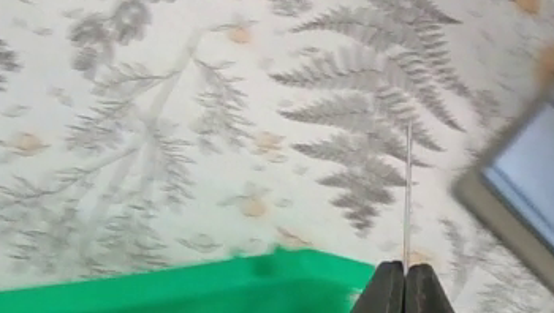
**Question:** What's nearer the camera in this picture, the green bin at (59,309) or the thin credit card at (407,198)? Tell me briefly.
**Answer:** The green bin, I think.

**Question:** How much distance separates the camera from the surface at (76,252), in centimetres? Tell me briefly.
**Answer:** The camera is 29.6 cm from the surface at (76,252).

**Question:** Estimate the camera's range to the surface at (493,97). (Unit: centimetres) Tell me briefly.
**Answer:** 35.9 cm or so.

